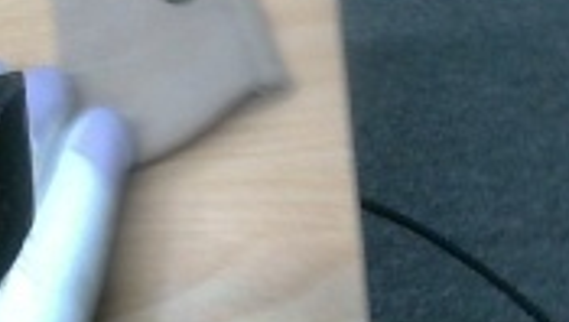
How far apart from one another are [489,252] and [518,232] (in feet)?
0.147

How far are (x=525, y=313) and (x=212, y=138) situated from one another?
2.145ft

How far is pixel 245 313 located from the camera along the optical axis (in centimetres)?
22.6

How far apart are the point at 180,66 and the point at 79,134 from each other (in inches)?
2.16

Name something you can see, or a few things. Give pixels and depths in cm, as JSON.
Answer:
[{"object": "lilac-and-white glove", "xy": [40, 261], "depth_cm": 20.9}]

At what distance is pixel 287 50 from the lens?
11.35 inches

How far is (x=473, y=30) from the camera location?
3.523 feet

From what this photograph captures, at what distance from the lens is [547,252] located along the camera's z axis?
2.824ft

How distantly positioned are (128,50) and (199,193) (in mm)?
75

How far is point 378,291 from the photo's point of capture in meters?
0.864

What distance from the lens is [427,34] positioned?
1082 mm

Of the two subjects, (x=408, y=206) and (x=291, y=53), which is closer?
(x=291, y=53)

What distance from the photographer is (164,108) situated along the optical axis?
0.266 meters

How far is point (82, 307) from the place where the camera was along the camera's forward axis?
212mm

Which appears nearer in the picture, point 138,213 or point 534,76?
point 138,213

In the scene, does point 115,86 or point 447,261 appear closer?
point 115,86

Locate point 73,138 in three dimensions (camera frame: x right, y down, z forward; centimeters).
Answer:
(-7.2, -0.8, 23.8)

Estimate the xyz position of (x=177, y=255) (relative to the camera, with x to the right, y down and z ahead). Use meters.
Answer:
(-0.037, 0.031, 0.242)
